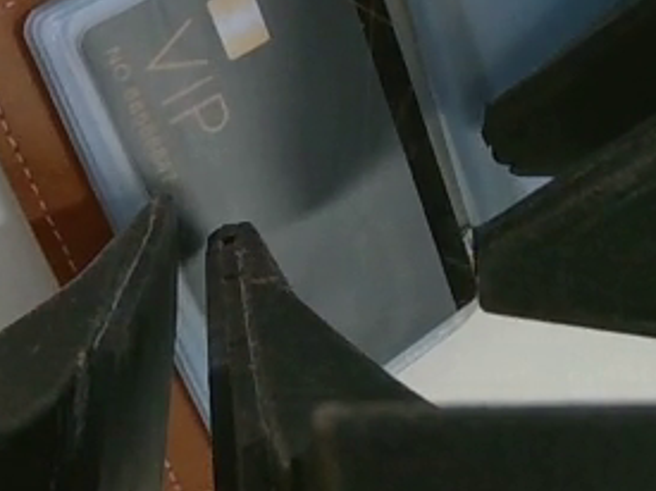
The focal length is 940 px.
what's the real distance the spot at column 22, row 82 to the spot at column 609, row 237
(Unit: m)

0.089

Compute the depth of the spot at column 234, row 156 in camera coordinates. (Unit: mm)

158

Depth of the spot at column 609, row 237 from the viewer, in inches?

5.2

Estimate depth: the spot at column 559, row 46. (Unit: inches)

7.0

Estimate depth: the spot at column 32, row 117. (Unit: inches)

5.6

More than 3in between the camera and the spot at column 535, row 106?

yes

